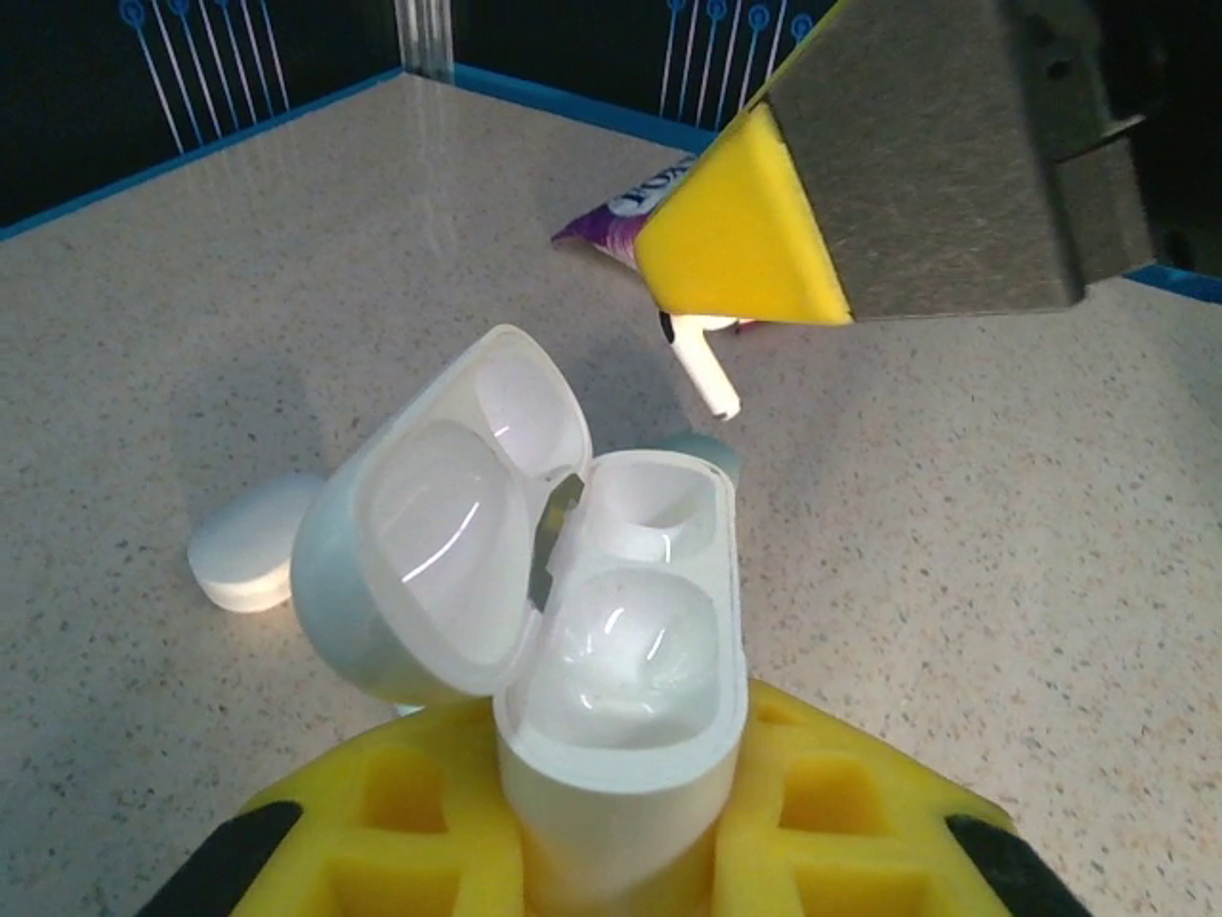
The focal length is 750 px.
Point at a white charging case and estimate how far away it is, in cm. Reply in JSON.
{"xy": [617, 682], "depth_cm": 6.7}
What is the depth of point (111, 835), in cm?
22.3
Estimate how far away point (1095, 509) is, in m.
0.354
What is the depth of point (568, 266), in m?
0.472
